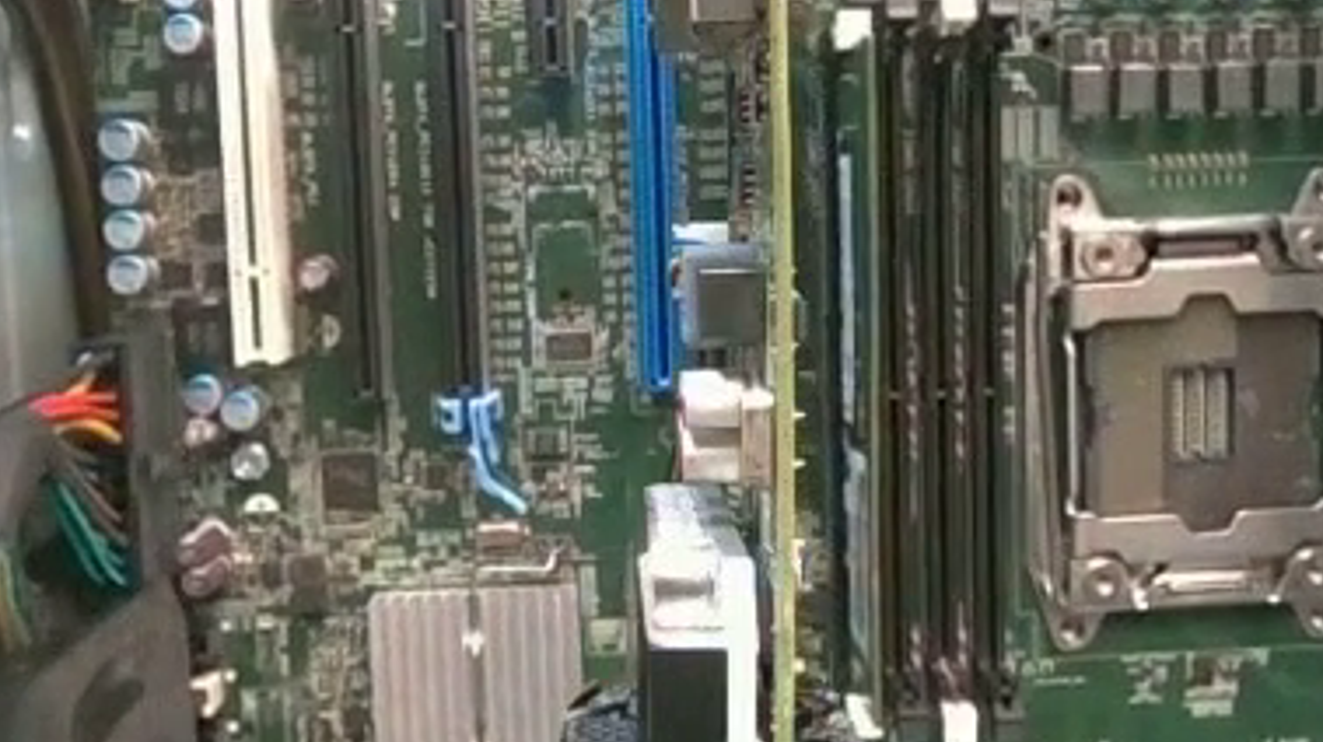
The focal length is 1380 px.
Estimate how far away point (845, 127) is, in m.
0.274
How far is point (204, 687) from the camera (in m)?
0.290
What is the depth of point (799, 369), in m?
0.293
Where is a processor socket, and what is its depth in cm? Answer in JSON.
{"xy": [1198, 400], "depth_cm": 29.5}
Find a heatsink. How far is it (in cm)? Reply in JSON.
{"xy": [474, 684], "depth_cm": 29.3}
